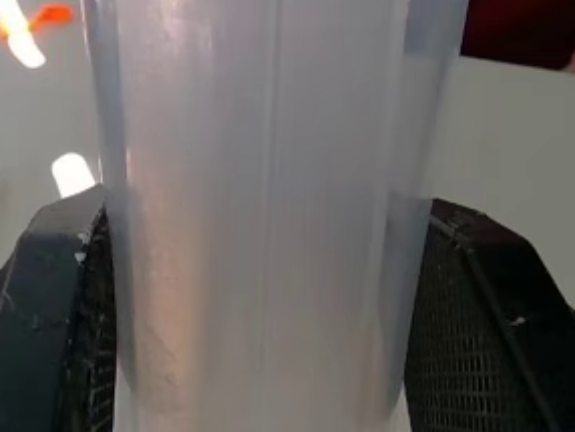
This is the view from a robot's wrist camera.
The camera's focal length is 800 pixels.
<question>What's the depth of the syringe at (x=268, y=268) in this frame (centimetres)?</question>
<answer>Approximately 8.2cm</answer>
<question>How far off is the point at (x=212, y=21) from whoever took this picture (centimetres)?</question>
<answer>Approximately 7.0cm</answer>
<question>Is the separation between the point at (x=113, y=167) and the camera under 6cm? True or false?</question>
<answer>False</answer>
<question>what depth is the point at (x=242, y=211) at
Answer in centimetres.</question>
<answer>Approximately 7.9cm</answer>
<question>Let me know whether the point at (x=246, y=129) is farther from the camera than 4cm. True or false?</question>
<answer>True</answer>
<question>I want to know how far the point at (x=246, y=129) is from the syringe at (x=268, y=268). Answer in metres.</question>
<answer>Approximately 0.015m</answer>
